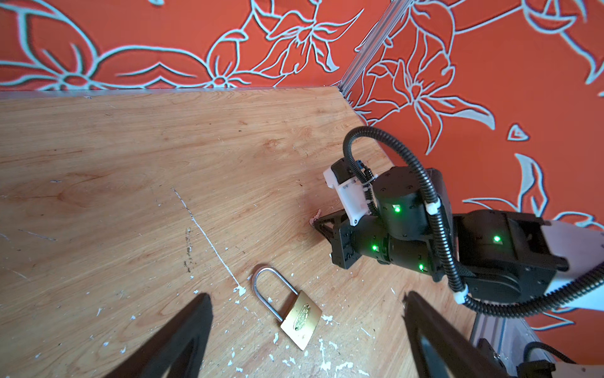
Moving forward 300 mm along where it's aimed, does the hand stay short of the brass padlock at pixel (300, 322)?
No.
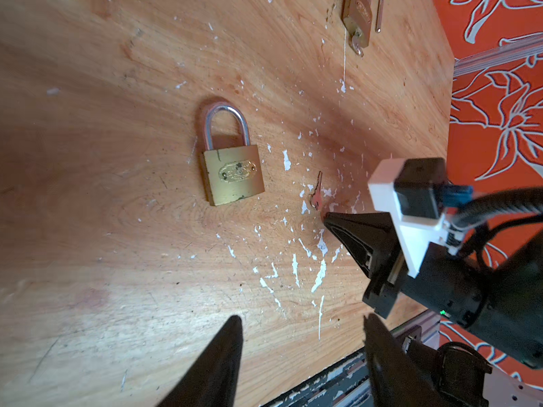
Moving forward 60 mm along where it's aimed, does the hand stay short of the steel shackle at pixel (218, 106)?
Yes.
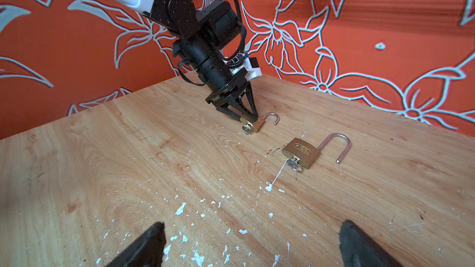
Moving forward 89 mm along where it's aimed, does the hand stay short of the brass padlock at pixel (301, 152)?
Yes.
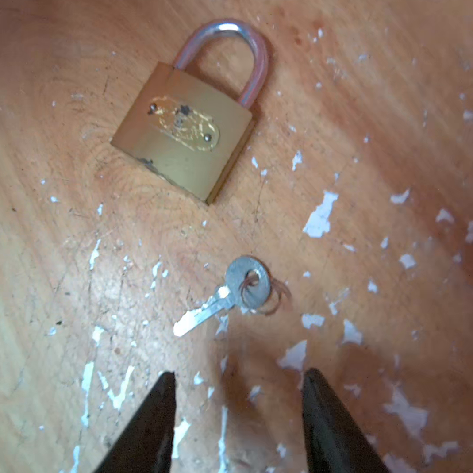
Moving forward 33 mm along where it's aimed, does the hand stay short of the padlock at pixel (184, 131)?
Yes.
